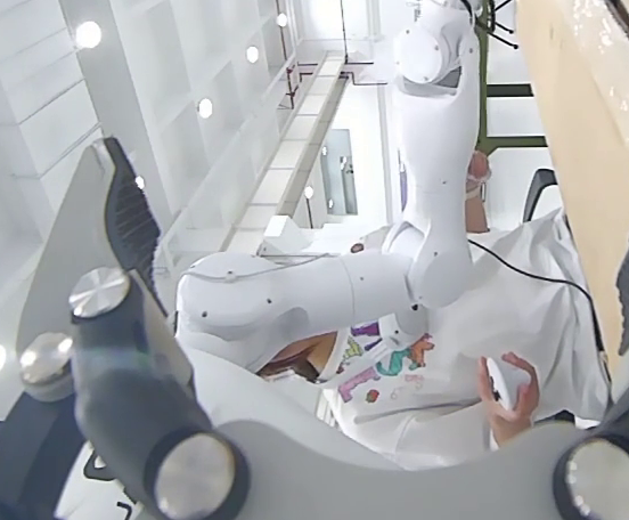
> So how much further back is the surface at (217, 94) than the surface at (91, 173), then? Roughly is fine.
660 centimeters.
> So how far away from us is the surface at (5, 263) in this picture? Roughly is fine.
497 centimeters.
> What's the camera's distance to the surface at (79, 336)? Roughly is fine.
9 centimeters.
> For this image, determine the depth of the surface at (276, 186). Roughly is fine.
692 centimeters.
> Tell me the distance from the camera to the surface at (57, 408). Roughly is fine.
9 centimeters.
> Depth of the surface at (15, 221) from the viewer? Roughly is fine.
503 centimeters.
